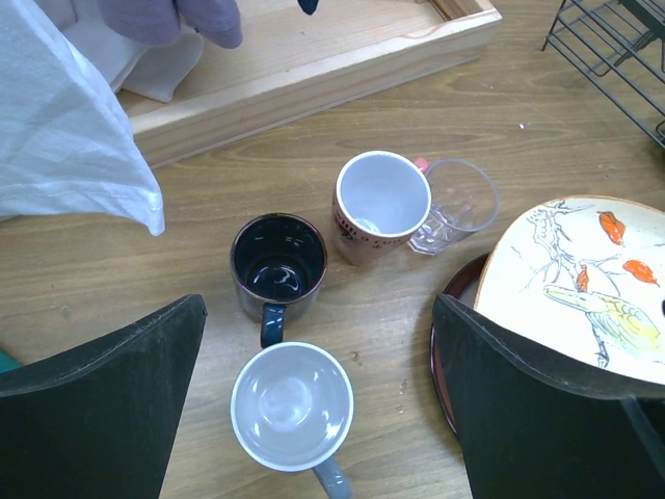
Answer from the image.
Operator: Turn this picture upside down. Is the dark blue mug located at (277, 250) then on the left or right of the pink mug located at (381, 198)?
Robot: right
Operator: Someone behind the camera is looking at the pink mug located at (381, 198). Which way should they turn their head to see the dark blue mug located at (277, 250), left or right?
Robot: left
